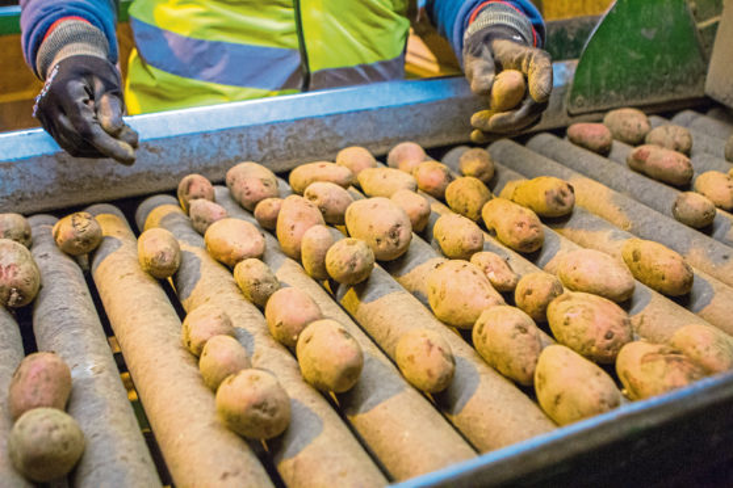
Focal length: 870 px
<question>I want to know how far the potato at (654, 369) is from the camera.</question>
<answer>Relative to the camera, the potato at (654, 369) sits at a depth of 0.845m.</answer>
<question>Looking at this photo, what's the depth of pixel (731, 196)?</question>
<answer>In camera coordinates, pixel (731, 196) has a depth of 1.137m.</answer>
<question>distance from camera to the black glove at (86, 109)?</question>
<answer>In this image, the depth of the black glove at (86, 109) is roughly 1.068m.</answer>
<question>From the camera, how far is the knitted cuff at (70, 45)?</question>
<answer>The knitted cuff at (70, 45) lies at roughly 1.160m from the camera.</answer>
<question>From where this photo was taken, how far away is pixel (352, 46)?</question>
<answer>The estimated depth of pixel (352, 46) from the camera is 1.514m.</answer>
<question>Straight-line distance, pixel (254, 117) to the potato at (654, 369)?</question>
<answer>A straight line from pixel (254, 117) to the potato at (654, 369) would be 0.661m long.</answer>
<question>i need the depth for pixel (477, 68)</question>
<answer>The z-distance from the camera to pixel (477, 68) is 1.215m.</answer>
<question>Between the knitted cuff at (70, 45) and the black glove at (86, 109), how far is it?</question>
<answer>In the real scene, the black glove at (86, 109) and the knitted cuff at (70, 45) are separated by 0.146m, point to point.</answer>
